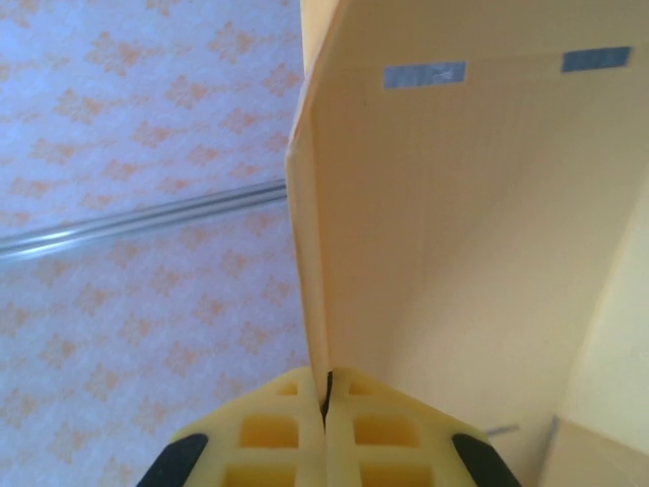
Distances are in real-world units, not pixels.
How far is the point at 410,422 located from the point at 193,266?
71.0 cm

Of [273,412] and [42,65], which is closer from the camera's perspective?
[273,412]

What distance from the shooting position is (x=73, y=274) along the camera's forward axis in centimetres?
69.1

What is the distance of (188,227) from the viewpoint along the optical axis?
2.473ft

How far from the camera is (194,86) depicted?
19.35 inches

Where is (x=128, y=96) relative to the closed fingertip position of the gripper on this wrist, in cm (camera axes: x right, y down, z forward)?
(-24.2, -20.8, 38.1)

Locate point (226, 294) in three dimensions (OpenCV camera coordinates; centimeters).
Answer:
(-18.5, 9.9, 72.0)

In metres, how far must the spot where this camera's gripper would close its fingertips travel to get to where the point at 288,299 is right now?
0.649

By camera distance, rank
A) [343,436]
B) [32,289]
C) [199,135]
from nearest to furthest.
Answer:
[343,436]
[199,135]
[32,289]

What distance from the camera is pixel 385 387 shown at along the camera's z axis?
8.1 cm

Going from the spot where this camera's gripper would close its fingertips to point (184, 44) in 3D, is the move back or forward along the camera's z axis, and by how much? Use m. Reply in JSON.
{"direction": "forward", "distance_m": 0.338}

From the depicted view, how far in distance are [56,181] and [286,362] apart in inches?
18.07

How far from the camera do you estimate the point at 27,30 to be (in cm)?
36.9

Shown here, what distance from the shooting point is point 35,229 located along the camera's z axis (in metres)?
0.675

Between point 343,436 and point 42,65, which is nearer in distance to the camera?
point 343,436

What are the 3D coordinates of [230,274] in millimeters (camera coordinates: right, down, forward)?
(-182, 63, 735)

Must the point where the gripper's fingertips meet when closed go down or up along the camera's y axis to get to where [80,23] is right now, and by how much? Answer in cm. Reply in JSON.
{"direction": "up", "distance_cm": 24.3}

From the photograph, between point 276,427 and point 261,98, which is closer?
point 276,427

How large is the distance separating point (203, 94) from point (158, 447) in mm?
535

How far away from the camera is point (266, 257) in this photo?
0.756 metres

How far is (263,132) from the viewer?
0.619 meters

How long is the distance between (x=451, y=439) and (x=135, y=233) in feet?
2.514

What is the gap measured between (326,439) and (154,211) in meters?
0.743

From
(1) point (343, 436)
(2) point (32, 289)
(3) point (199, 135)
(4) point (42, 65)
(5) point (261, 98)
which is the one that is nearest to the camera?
(1) point (343, 436)

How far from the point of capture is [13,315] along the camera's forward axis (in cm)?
65.4

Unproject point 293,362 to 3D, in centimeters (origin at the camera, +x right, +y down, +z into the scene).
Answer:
(-6.2, 21.5, 69.5)

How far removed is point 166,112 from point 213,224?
28.2 centimetres
